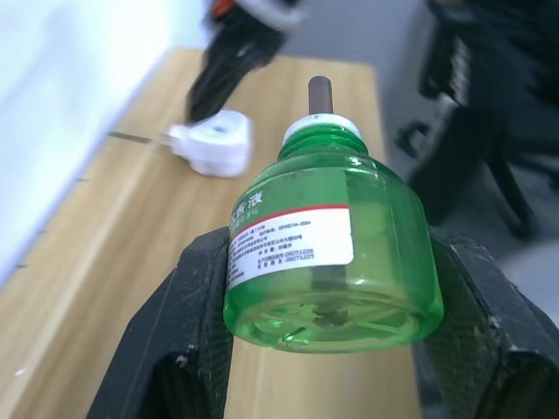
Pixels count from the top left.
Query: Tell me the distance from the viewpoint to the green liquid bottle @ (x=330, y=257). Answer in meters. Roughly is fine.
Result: Approx. 0.06 meters.
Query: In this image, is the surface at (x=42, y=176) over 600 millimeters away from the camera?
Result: No.
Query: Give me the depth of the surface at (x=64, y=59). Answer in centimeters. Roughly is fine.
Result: Approx. 34 centimeters.
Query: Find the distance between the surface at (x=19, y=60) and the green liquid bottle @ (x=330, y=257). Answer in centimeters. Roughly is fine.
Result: Approx. 32 centimeters.
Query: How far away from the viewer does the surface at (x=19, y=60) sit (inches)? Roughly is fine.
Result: Approx. 11 inches.
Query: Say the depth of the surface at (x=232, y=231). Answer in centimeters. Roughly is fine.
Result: Approx. 8 centimeters.
